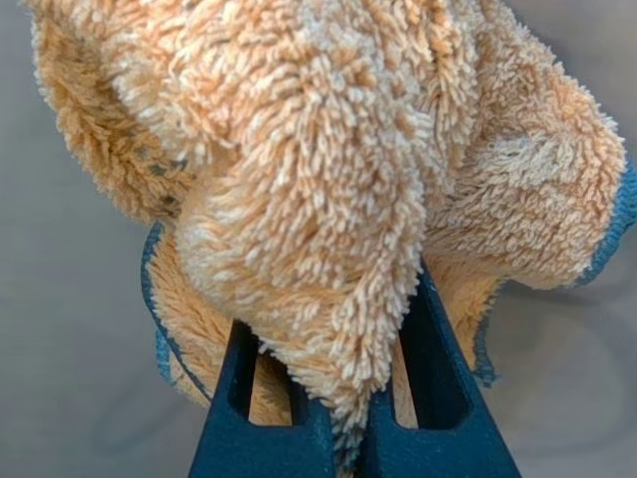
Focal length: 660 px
**The surface at x=67, y=227 and the surface at x=181, y=455: distance in cm?**
about 11.8cm

**Give me the depth of the surface at x=543, y=21. Give it in cm.**
about 16.4cm

**How far back is the surface at x=181, y=455 relative to the surface at x=47, y=133, as seen by the camera in cm?**
about 7.2cm

**So how far away from us is the surface at x=60, y=161 in this picture in cm?**
about 22.3cm

**Estimate the camera's range to the surface at x=105, y=240. Give it in cm.**
about 23.6cm

